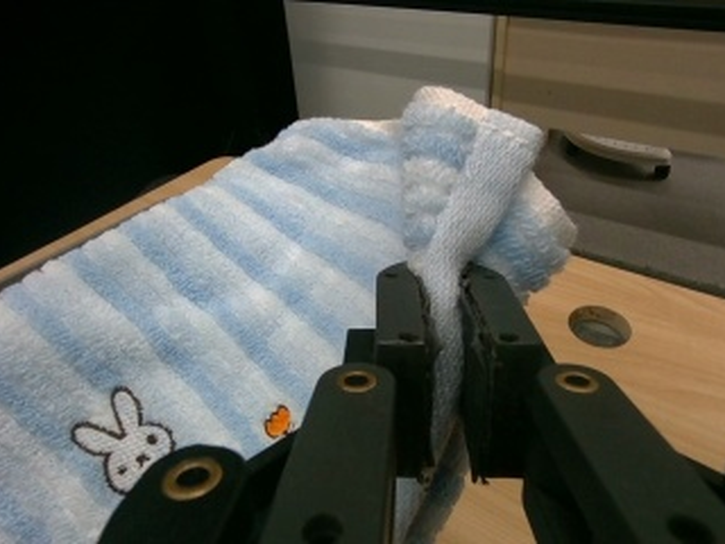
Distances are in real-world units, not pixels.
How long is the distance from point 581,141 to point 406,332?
6.260 feet

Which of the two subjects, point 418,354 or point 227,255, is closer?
point 418,354

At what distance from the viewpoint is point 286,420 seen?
0.116m

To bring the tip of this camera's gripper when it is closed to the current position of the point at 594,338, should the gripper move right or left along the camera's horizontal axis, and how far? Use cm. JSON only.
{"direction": "right", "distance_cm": 16.9}

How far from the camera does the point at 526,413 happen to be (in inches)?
3.00

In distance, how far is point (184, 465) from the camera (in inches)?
2.35

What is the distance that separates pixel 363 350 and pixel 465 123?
79 millimetres

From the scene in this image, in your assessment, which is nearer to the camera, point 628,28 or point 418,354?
point 418,354

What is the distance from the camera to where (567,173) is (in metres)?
1.733

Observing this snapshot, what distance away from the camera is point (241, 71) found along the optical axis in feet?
4.517

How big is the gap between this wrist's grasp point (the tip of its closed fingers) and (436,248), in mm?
14

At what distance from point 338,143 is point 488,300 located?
114 millimetres

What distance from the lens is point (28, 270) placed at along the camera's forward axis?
520 mm

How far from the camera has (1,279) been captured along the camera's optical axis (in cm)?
51.2

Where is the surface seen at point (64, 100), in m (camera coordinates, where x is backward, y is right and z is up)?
(-1.083, -0.634, 0.365)

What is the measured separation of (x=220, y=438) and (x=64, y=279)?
63 millimetres

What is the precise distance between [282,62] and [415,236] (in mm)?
1440

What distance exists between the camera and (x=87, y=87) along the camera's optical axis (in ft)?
3.633

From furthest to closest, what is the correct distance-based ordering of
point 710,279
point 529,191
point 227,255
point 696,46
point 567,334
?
point 710,279 > point 696,46 > point 567,334 > point 227,255 > point 529,191

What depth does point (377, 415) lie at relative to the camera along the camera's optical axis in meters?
0.063

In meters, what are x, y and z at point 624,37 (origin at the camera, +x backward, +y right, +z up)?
(-1.113, 0.616, 0.552)

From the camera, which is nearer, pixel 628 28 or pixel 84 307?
pixel 84 307

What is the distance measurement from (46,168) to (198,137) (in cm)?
38.2

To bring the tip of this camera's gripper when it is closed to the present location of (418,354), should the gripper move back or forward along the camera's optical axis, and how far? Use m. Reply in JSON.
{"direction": "back", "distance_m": 0.032}

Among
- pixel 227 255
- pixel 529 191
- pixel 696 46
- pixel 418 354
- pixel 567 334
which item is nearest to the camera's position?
pixel 418 354

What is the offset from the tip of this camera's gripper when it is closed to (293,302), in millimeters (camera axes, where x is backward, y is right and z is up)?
(-37, -36, -1)

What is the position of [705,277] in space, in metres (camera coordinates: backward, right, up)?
(-1.247, 0.914, -0.015)
